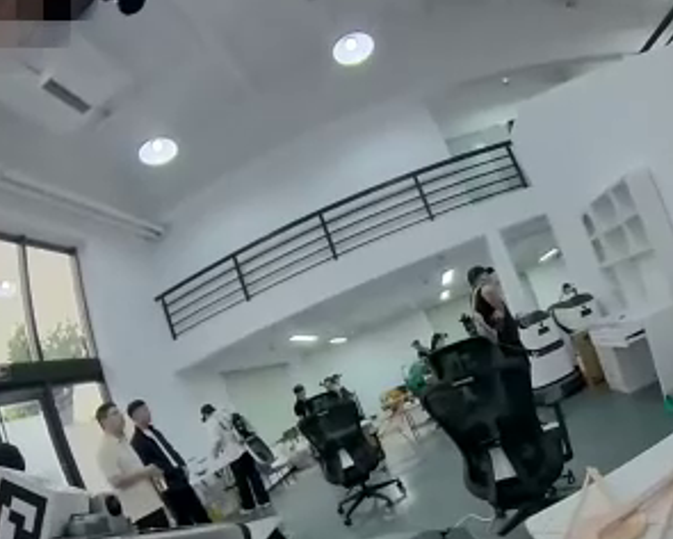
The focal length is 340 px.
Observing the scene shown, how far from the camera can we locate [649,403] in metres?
1.883

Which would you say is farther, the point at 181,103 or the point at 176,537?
the point at 181,103

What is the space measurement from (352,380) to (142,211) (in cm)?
453.1

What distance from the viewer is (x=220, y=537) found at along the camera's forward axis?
0.197 metres

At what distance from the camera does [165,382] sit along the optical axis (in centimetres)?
509.6

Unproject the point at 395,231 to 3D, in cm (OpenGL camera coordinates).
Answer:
(81.3, 54.4, -494.6)

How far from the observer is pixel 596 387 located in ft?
9.260

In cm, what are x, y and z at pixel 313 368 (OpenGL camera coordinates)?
(-41.7, -159.9, -564.6)

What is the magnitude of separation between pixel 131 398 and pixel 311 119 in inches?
186.48

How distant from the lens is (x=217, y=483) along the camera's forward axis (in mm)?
4311

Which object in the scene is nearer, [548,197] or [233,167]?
[548,197]

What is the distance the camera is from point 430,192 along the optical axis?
16.253ft

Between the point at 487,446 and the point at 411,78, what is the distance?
5588mm

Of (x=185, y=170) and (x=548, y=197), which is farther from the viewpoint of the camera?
(x=185, y=170)

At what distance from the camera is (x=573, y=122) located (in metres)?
2.991

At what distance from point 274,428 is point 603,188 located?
18.251 ft

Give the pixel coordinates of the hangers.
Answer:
(655, 512)

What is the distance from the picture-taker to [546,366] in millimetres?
3211
